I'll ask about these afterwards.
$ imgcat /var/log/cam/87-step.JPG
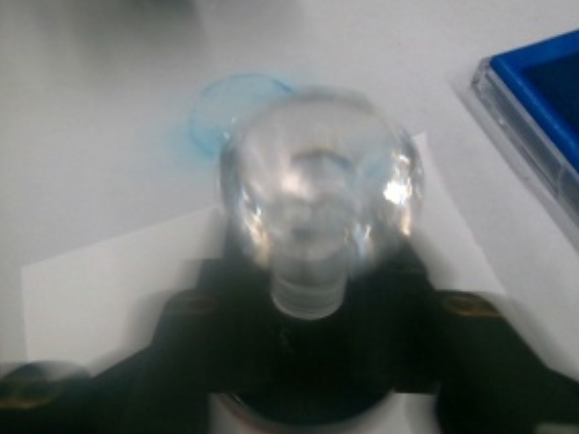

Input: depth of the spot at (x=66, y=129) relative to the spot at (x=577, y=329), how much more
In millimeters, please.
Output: 37mm.
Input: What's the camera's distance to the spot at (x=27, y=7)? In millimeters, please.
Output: 210mm.
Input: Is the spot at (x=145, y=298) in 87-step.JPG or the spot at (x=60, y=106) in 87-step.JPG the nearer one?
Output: The spot at (x=145, y=298) in 87-step.JPG.
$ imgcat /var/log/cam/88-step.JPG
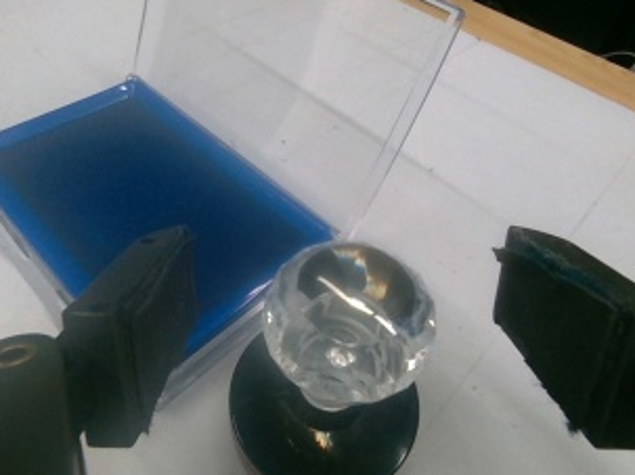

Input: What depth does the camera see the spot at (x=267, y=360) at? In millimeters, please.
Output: 126mm.
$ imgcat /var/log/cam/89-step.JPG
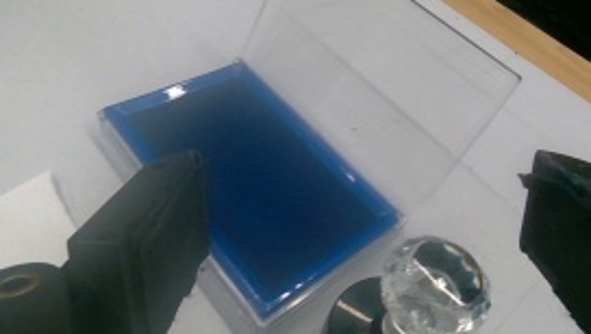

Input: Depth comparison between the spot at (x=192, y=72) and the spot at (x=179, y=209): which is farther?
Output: The spot at (x=192, y=72).
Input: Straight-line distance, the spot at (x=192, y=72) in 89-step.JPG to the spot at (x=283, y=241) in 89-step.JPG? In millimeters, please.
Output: 135mm.
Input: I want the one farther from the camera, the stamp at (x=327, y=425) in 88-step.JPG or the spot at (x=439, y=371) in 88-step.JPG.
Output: The spot at (x=439, y=371) in 88-step.JPG.
